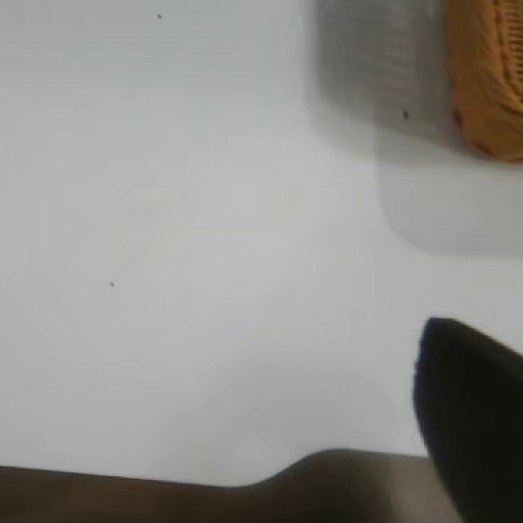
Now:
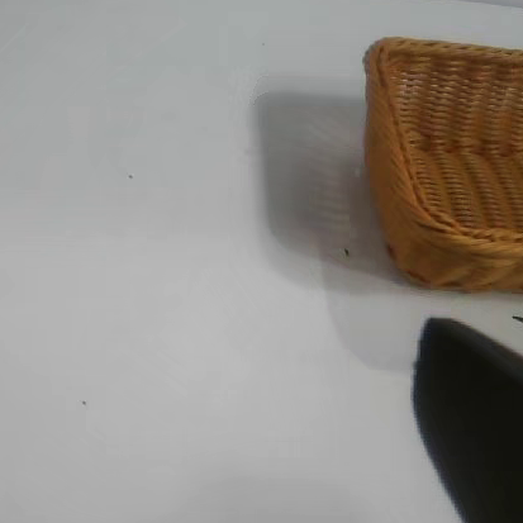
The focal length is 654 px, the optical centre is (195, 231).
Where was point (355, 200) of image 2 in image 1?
[422, 48]
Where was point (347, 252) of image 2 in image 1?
[406, 115]
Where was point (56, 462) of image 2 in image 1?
[81, 345]
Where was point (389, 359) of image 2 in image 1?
[439, 242]
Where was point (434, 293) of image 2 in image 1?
[500, 165]
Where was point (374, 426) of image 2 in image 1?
[414, 315]
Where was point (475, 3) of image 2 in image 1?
out of view
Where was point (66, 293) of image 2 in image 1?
[87, 160]
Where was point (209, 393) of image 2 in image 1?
[241, 276]
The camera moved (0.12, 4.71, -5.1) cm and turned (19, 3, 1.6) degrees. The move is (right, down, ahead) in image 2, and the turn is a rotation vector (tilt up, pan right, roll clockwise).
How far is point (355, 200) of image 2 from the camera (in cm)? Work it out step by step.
Same point in image 1: (422, 48)
Lens distortion: small
With the camera's turn undone = (422, 48) rotated by (-19, -3, -1.6) degrees = (375, 265)
Parallax in y = 265 - 200 = 65 px
Pixels from centre = 265 - 231 = 34 px
Depth = (focal length * move down - pixels from centre * move ahead) / parallax = (654 * 4.71 - 34 * (-5.1)) / 65 = (3080.34 - (-173.4)) / 65 = 3253.74 / 65 = 50.1 cm
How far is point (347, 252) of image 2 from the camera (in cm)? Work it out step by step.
Same point in image 1: (406, 115)
Lens distortion: small
With the camera's turn undone = (406, 115) rotated by (-19, -3, -1.6) degrees = (367, 329)
Parallax in y = 329 - 252 = 77 px
Pixels from centre = 329 - 231 = 98 px
Depth = (focal length * move down - pixels from centre * move ahead) / parallax = (654 * 4.71 - 98 * (-5.1)) / 77 = (3080.34 - (-499.8)) / 77 = 3580.14 / 77 = 46.5 cm
